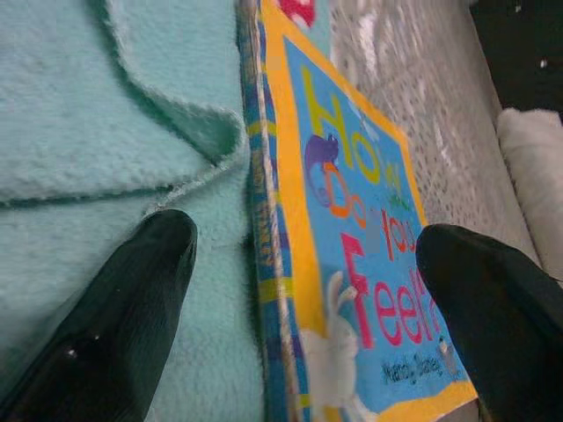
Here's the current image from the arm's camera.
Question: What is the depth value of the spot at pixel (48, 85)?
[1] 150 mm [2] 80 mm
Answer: [2] 80 mm

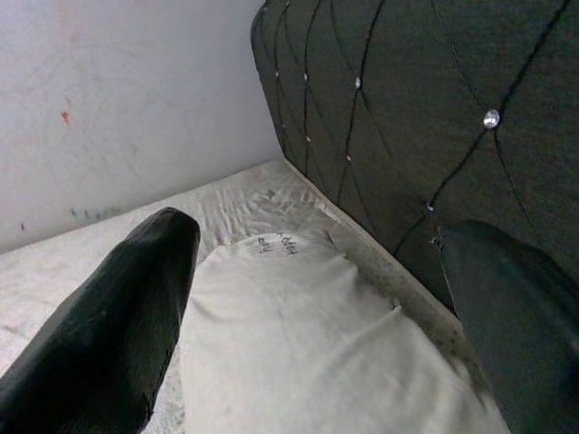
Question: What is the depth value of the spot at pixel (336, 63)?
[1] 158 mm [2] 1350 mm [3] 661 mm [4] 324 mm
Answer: [3] 661 mm

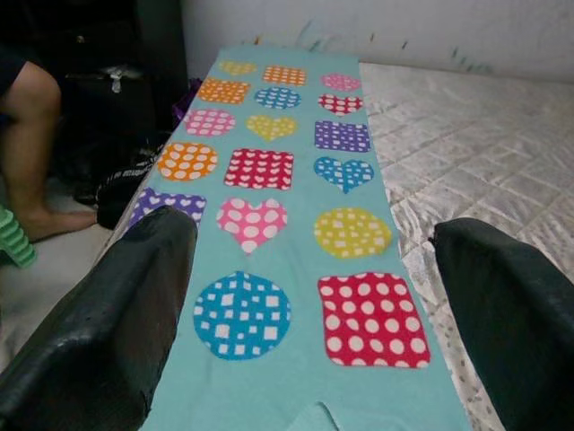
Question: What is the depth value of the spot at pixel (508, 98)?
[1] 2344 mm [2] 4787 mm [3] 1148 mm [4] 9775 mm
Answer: [3] 1148 mm

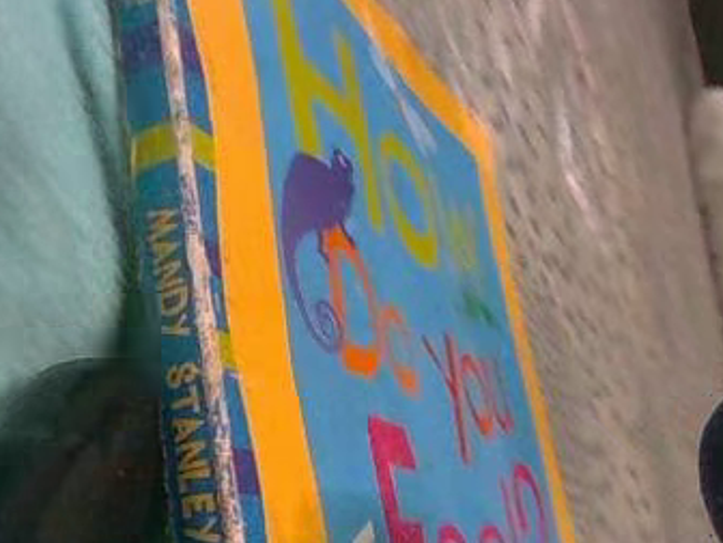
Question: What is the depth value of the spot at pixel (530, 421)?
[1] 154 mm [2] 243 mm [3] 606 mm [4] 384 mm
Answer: [2] 243 mm

